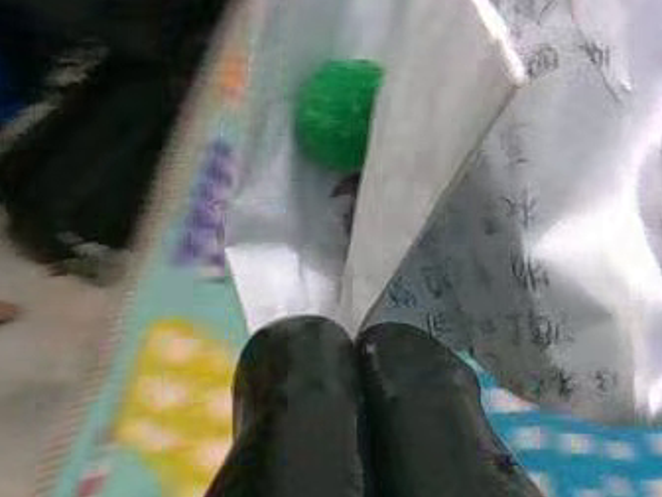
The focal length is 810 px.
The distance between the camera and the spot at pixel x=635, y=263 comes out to 4.1 in.
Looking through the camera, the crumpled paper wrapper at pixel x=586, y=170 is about 4.3 in away.
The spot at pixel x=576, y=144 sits 4.4 in from the camera.
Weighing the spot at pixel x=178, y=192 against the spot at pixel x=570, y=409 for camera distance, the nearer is the spot at pixel x=570, y=409.
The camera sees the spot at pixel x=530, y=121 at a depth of 4.4 in.
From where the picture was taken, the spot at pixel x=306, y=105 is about 5.2 in away.
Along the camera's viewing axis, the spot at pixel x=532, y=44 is 4.5 in out.
